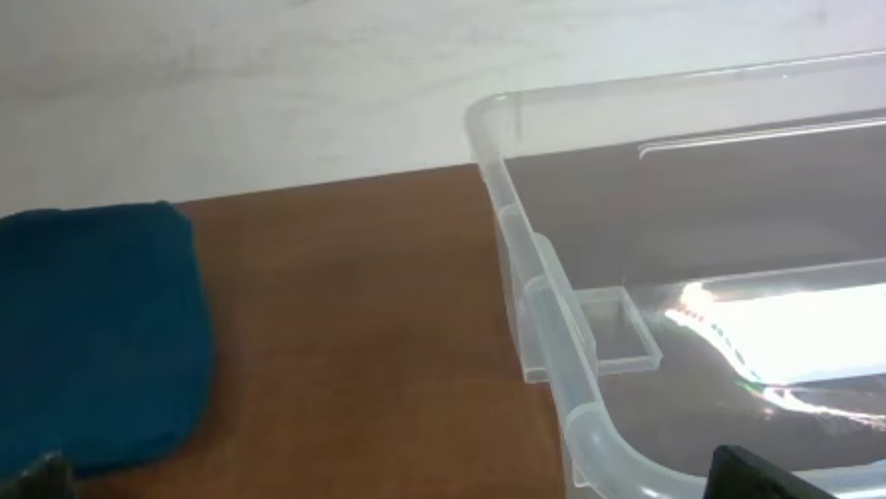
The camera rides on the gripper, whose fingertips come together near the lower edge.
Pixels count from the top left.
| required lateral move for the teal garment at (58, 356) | Left. |
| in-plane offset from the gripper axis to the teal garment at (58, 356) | 0.190 m left / 0.137 m down. |
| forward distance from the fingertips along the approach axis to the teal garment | 0.228 m. |
